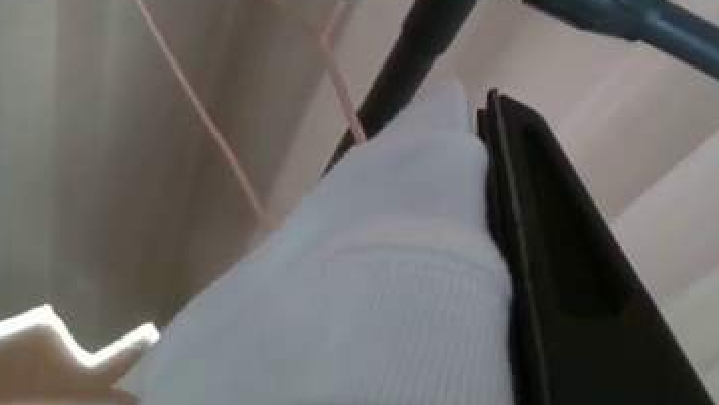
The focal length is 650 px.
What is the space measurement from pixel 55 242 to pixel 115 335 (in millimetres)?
294

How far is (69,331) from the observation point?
124.9 centimetres

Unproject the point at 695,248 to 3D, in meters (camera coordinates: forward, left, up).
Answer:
(0.763, -0.417, -0.058)

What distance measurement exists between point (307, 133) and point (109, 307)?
0.660 metres

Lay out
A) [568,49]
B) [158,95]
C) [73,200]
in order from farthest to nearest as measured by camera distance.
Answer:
[73,200], [158,95], [568,49]

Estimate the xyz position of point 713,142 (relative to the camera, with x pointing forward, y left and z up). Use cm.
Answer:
(61.0, -35.8, 6.0)

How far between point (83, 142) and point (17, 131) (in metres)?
0.076

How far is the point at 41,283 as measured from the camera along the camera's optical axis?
44.12 inches

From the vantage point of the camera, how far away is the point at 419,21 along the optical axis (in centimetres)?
25.1

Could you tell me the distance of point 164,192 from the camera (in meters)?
0.871

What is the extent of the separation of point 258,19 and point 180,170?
0.281m

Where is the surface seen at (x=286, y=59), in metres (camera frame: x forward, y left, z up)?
(0.618, 0.067, 0.138)

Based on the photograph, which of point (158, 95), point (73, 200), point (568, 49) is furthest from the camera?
point (73, 200)

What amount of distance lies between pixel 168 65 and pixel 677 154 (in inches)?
21.11

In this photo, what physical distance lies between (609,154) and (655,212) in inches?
4.73

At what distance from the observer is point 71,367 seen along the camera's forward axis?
48.25 inches

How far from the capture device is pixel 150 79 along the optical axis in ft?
2.319

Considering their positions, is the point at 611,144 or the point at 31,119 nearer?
the point at 611,144

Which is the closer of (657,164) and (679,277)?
(657,164)

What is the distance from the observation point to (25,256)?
3.422 feet

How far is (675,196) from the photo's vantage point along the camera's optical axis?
0.684 metres

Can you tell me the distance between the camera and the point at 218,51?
0.652 meters
